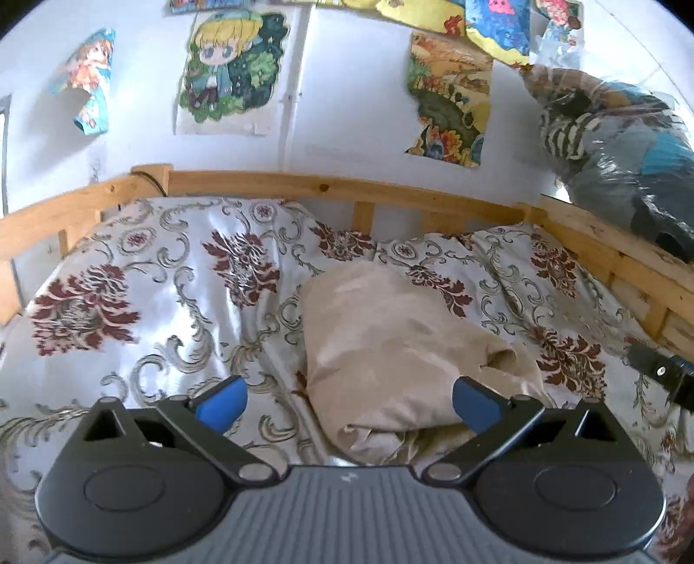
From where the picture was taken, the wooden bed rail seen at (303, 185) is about 28.7 in away.
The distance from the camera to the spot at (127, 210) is 19.7 in.
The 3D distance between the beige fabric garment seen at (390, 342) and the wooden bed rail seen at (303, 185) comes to 20.0 in.
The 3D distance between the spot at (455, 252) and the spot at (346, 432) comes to 23.3 in.
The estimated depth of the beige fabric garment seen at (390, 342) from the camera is 14.7 in.
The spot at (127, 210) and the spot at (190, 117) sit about 12.9 in from each other.
